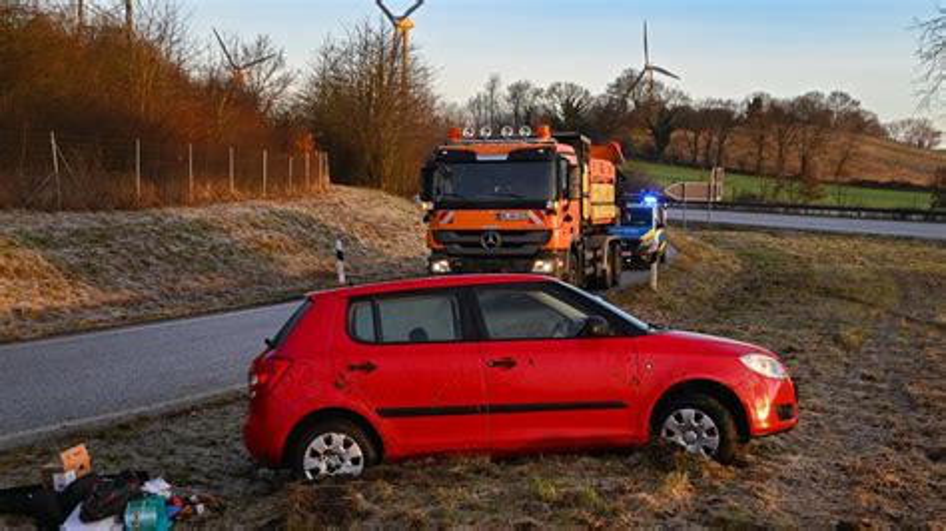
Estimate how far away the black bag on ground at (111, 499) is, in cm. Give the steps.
Opposite edges: (127, 469), (90, 522)
Real span ≈ 36.6 cm
Apparent span = √((127 - 90)² + (522 - 469)²) = 65 px
Focal length ≈ 960 px
Depth = focal length · real span / apparent span = 960 · 36.6 / 65 = 540.6 cm
